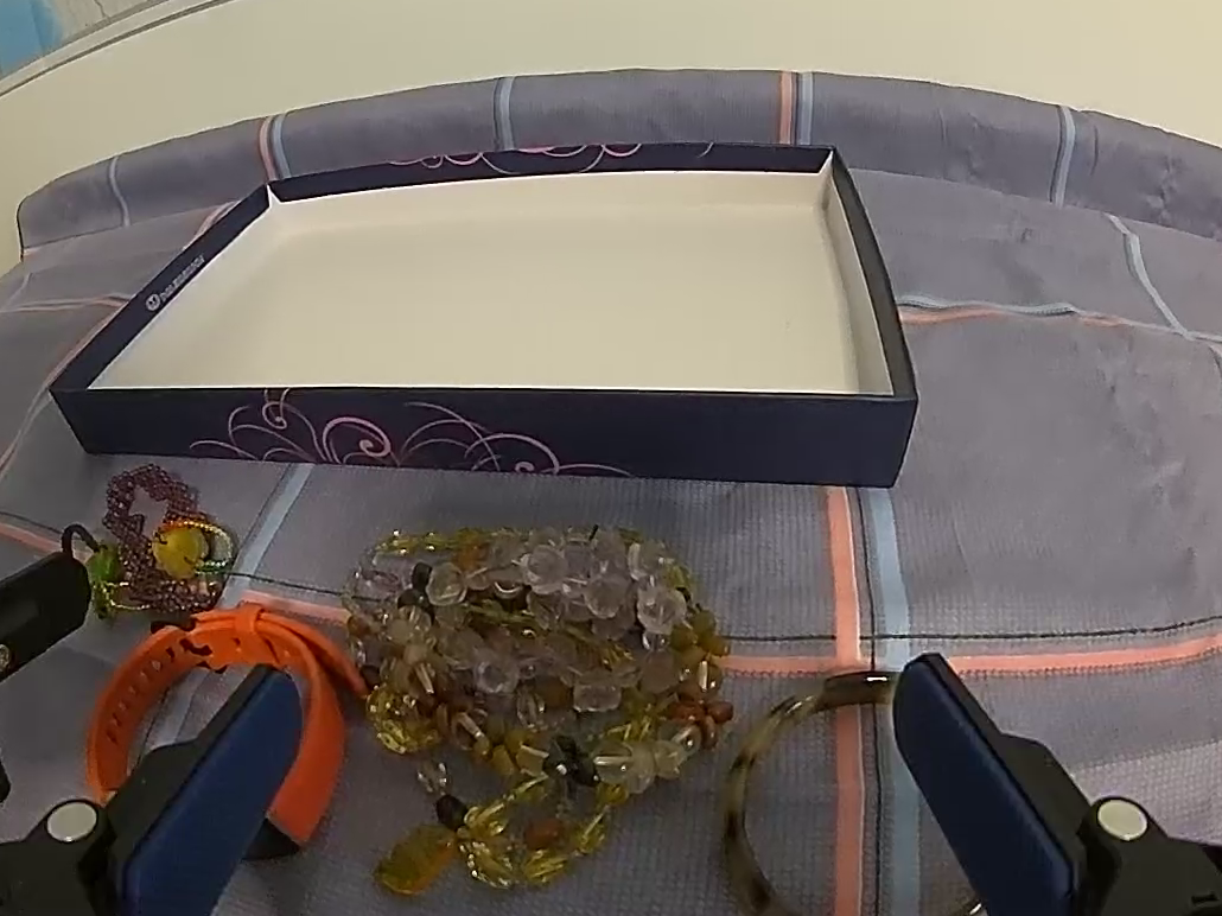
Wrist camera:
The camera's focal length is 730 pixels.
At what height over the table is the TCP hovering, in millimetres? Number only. 27
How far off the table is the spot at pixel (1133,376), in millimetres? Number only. 0
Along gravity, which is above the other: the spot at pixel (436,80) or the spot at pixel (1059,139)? spot at pixel (436,80)
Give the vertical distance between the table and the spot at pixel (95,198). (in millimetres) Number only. 24
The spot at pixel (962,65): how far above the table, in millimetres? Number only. 57
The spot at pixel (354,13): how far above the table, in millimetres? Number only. 105
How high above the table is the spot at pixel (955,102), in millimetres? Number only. 37
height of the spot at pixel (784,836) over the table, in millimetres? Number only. 0
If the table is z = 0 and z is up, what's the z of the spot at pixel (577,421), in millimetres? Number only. 21
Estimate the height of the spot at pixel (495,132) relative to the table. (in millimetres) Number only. 18
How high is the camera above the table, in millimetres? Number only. 142
